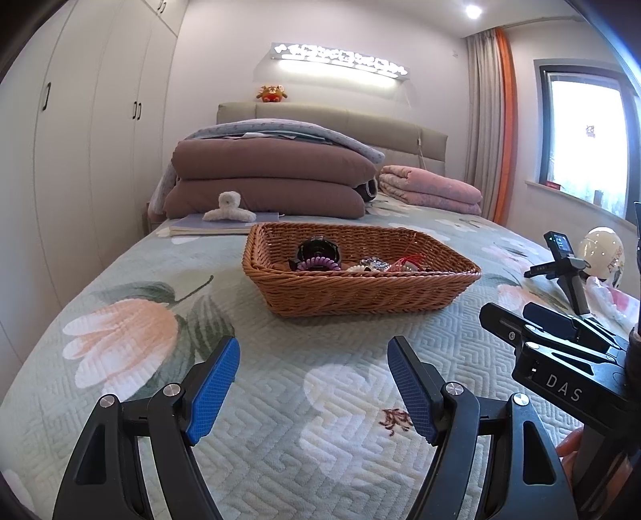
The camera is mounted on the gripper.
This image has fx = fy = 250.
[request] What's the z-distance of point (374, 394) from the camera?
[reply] Approximately 0.177 meters
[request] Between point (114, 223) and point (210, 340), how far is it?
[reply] Approximately 1.435 meters
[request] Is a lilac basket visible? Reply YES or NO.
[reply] NO
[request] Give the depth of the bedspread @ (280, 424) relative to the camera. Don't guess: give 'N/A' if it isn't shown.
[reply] Approximately 0.148 meters
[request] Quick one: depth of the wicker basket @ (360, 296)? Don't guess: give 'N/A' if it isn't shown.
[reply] Approximately 0.248 meters
